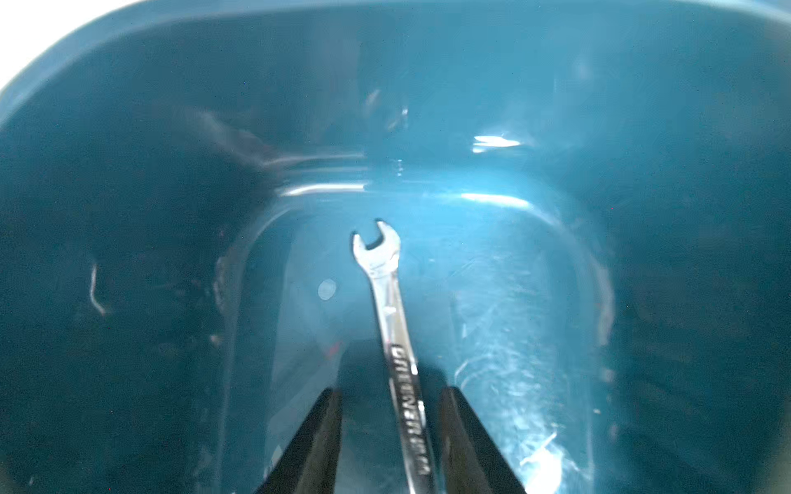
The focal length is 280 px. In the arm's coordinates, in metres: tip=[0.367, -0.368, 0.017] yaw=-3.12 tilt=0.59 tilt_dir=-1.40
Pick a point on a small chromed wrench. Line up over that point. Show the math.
Small chromed wrench: pixel (377, 259)
Going straight down, the gripper lands at: (392, 399)
Gap right in the image ≈ -0.005 m
Gap up in the image ≈ 0.045 m
Image right, in the arm's axes = (cos(yaw), sin(yaw)) = (cos(-3.12), sin(-3.12)) = (-1.000, -0.022)
Image up, in the arm's axes = (-sin(yaw), cos(yaw)) = (0.022, -1.000)
Move = gap right × image right + gap up × image up = -0.005 × (-1.000, -0.022) + 0.045 × (0.022, -1.000) = (0.006, -0.045) m
New position = tip + move = (0.367, -0.368) + (0.006, -0.045) = (0.373, -0.413) m
Length of the move = √(0.006² + (-0.045)²) = 0.045 m
Lined up to begin with (within 0.02 m)? 0.045 ≥ 0.02, so no
